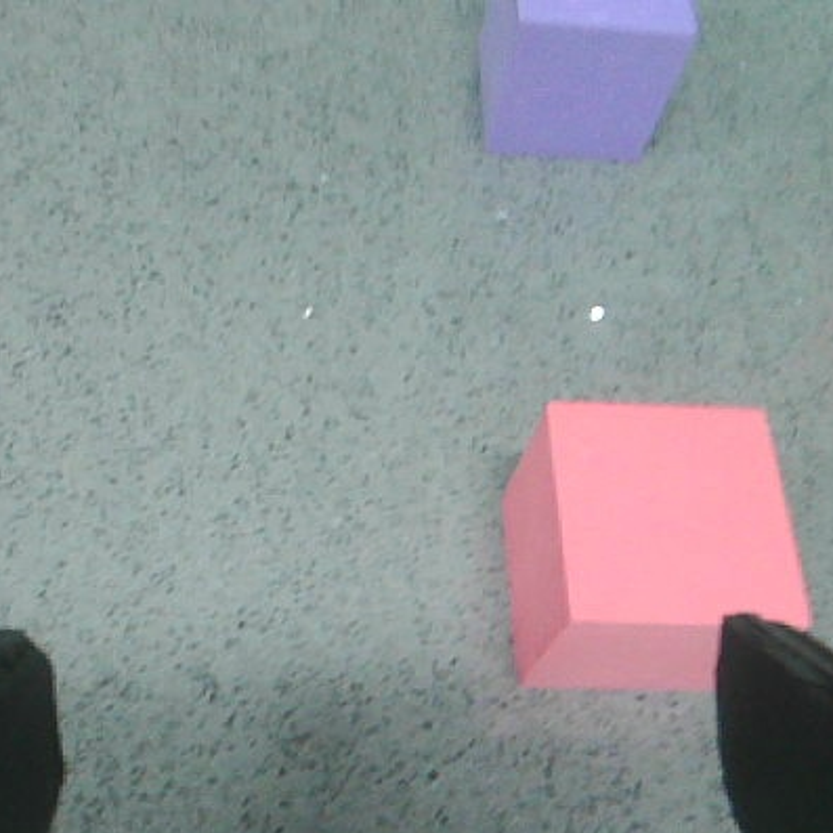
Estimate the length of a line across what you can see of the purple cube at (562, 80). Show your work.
Actual span ≈ 6.9 cm
Edge pixels: (483, 80), (678, 80)
Apparent span = 678 - 483 = 195 px
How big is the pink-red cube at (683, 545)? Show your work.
Actual span ≈ 8.0 cm
Edge pixels: (506, 545), (796, 545)
Apparent span = 796 - 506 = 290 px
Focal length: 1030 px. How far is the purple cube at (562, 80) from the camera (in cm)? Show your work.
Depth = focal length · actual span / apparent span = 1030 · 6.9 / 195 = 36.4 cm
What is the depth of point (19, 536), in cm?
30.1
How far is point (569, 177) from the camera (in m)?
0.389
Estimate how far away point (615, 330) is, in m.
0.357
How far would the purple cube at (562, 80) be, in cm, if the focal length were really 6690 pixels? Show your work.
Depth = focal length · actual span / apparent span = 6690 · 6.9 / 195 = 236.7 cm
